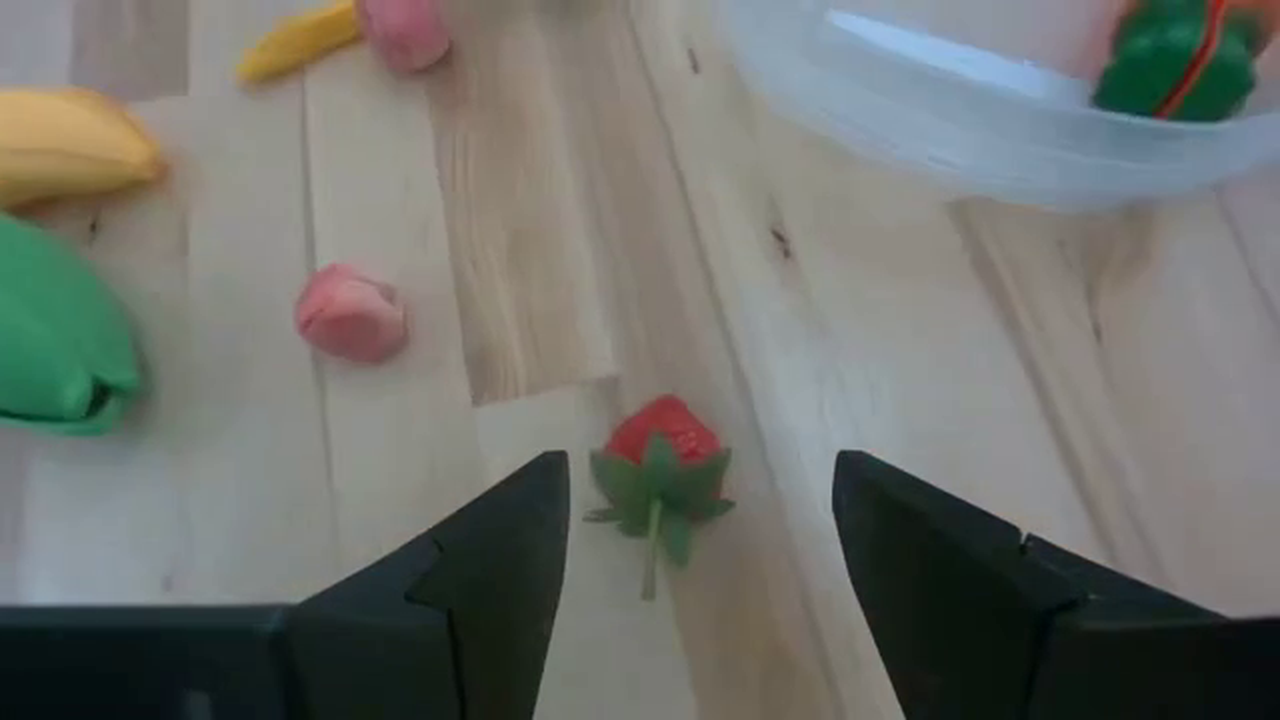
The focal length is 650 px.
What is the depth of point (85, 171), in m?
0.210
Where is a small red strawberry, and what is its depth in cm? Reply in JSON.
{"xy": [661, 467], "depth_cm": 15.7}
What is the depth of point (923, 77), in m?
0.213
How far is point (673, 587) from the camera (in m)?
0.176
